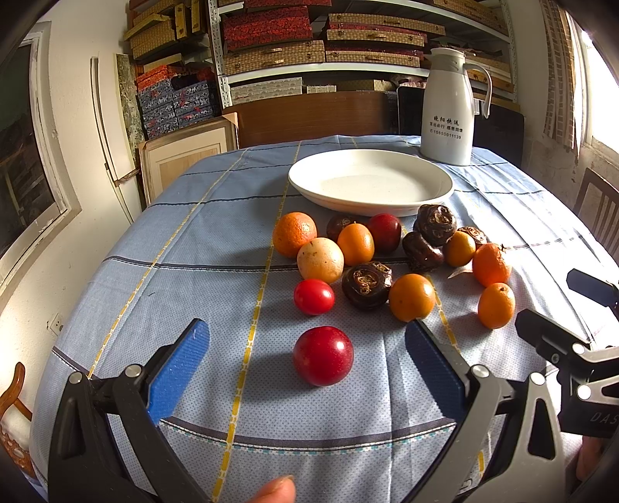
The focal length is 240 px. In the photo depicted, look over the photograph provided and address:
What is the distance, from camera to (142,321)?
0.629 ft

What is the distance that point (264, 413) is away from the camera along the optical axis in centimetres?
12.8

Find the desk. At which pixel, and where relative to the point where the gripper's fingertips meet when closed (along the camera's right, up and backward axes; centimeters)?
(163, 248), offset (-19.9, 4.4, -15.9)

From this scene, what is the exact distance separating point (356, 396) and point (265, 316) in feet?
0.33

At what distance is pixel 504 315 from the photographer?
13.3 cm

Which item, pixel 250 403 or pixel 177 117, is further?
pixel 177 117

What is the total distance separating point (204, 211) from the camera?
0.36 meters

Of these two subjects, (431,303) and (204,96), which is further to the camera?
(204,96)

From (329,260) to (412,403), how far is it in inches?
5.12

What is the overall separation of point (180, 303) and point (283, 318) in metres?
0.11

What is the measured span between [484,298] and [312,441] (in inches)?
6.46

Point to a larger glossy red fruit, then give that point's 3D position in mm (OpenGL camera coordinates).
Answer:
[323,356], at (10, -58, -127)

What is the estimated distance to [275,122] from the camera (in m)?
1.13

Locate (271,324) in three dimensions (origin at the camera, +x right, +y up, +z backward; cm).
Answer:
(-2.9, -5.7, -18.8)

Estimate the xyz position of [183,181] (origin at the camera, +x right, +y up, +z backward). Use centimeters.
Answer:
(-29.4, 17.6, -49.8)

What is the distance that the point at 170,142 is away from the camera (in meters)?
1.10

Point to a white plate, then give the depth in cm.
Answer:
(371, 182), 37.2 cm

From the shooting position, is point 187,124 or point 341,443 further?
point 187,124

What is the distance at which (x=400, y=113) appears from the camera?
1.02m

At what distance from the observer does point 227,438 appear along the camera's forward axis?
0.370 feet
